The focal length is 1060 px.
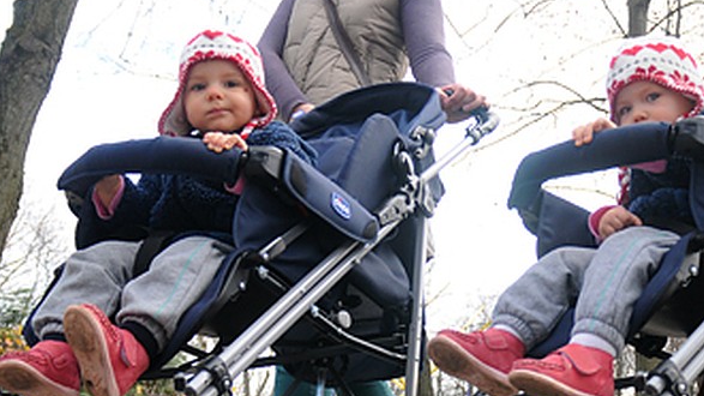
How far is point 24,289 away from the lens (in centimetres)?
809

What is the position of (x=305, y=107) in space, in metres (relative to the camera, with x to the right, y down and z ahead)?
(-0.16, -0.32, 3.81)

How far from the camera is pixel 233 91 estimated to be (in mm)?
3241

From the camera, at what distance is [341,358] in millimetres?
3457

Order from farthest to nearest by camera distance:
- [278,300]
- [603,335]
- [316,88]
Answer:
[316,88] > [278,300] > [603,335]

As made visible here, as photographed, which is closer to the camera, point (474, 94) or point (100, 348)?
point (100, 348)

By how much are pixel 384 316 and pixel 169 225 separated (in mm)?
774

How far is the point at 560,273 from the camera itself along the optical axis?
2.71 metres

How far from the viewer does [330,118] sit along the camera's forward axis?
11.4ft

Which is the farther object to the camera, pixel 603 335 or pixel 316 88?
pixel 316 88

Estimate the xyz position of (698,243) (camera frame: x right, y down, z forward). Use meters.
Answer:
(0.77, 0.10, 2.28)

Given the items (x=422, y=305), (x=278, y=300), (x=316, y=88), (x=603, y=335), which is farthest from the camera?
(x=316, y=88)

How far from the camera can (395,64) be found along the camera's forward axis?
3984 millimetres

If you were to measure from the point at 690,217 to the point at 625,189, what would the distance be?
0.35m

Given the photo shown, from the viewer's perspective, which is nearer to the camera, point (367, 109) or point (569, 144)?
point (569, 144)

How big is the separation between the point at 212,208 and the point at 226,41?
0.54m

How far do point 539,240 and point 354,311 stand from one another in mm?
688

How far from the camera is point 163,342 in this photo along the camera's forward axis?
2636 mm

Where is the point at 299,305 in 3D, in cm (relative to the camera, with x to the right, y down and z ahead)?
(-13, 27, 273)

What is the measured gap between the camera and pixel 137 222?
10.3 ft

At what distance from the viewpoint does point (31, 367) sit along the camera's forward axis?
2504mm

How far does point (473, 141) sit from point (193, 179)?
99 centimetres

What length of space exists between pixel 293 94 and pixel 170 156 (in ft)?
4.32
